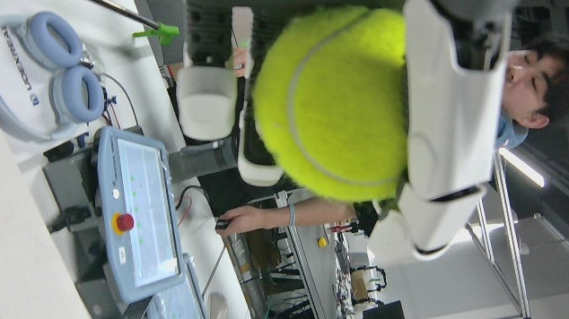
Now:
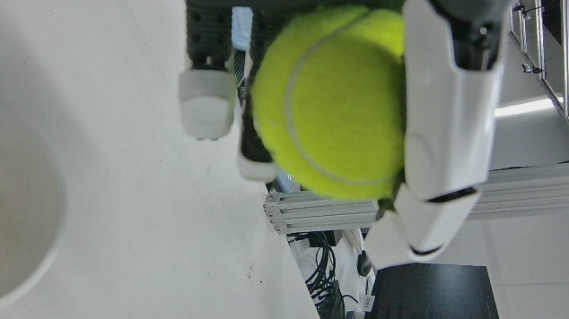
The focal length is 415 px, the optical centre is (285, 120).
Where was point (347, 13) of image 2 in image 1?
moved
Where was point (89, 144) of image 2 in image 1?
out of view
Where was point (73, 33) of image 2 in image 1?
out of view
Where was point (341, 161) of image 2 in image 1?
moved
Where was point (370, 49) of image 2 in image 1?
moved
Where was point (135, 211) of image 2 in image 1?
out of view
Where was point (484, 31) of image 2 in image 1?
on the gripper
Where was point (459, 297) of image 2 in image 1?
out of view
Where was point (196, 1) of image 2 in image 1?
on the gripper
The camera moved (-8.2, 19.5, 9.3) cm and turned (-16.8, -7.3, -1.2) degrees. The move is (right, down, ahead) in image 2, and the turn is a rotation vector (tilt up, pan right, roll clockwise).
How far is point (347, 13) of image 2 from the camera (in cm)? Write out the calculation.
In image 1: it moved, so can't triangulate
Depth by eye ≈ 10.3 cm
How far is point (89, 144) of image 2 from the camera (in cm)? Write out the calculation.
In image 1: out of view, so can't triangulate
Depth by eye ≈ 36.7 cm
